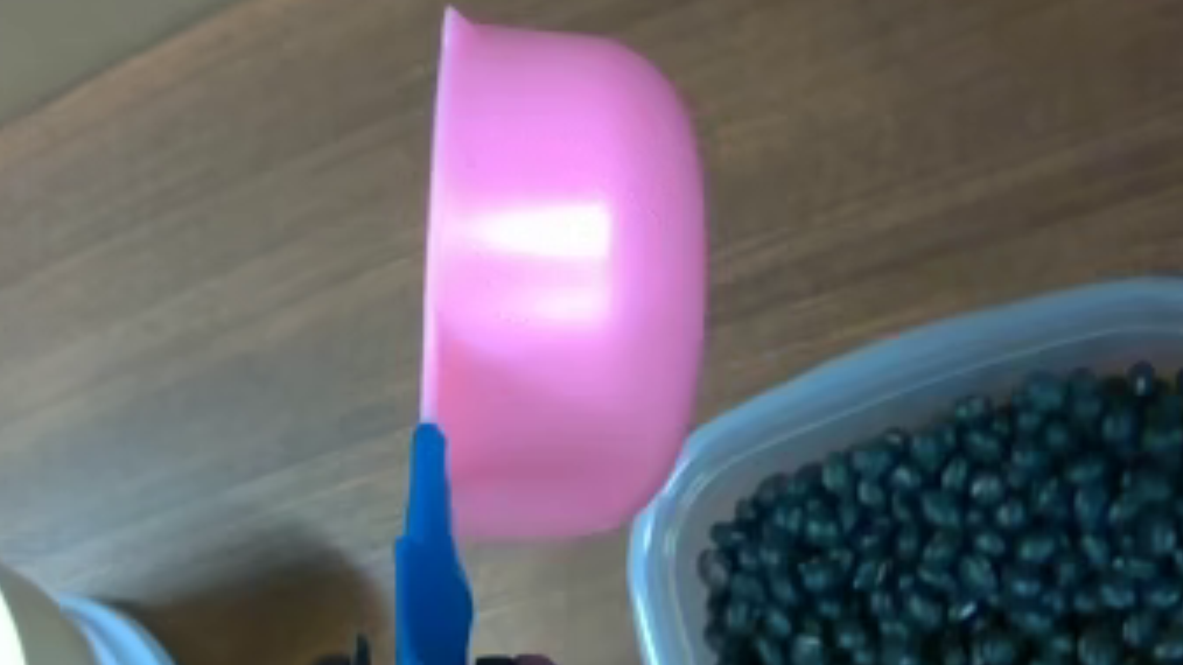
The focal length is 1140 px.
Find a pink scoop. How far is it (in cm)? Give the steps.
Location: (565, 190)
Opposite edges: (553, 534), (577, 38)
Size in the image = sqrt((577 - 553)^2 + (534 - 38)^2) = 497 px
Physical size ≈ 6.1 cm
Depth = focal length * physical size / size in the image = 1140 * 6.1 / 497 = 14.0 cm
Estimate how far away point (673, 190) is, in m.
0.132
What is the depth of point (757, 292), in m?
0.368
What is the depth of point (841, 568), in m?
0.280
